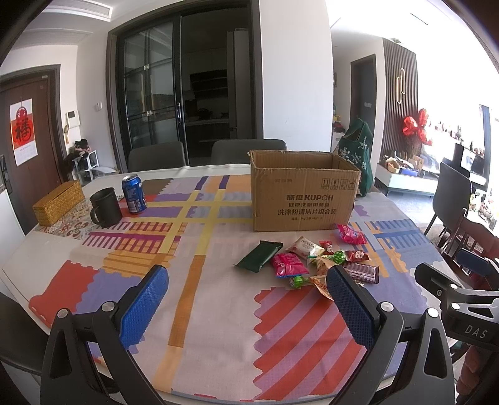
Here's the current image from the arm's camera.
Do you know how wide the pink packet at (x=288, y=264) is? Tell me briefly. Around 0.048 metres across.
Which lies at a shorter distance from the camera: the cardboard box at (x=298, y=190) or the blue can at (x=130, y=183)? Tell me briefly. The closer one is the cardboard box.
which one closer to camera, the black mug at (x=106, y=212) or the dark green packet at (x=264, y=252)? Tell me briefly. The dark green packet sits closer.
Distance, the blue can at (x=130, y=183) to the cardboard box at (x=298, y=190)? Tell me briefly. Best guess: 0.447 metres.
